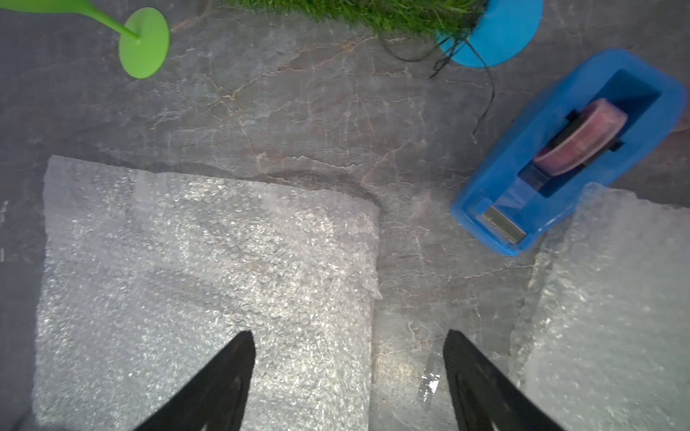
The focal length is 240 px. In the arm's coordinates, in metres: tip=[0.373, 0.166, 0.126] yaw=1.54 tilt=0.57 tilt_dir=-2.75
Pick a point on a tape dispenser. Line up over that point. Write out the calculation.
Tape dispenser: pixel (567, 153)
Where the gripper would land: (381, 282)
Gap right in the image ≈ 0.106 m
Gap up in the image ≈ 0.081 m
Image right, in the arm's axes = (cos(yaw), sin(yaw)) = (cos(1.54), sin(1.54)) = (0.031, 1.000)
Image up, in the arm's axes = (-sin(yaw), cos(yaw)) = (-1.000, 0.031)
Move = gap right × image right + gap up × image up = 0.106 × (0.031, 1.000) + 0.081 × (-1.000, 0.031) = (-0.078, 0.109) m
Target = tip + move = (0.373, 0.166) + (-0.078, 0.109) = (0.295, 0.275) m
Distance to move = √((-0.078)² + 0.109²) = 0.134 m
Lined up before the move (within 0.02 m)? 0.134 ≥ 0.02, so no
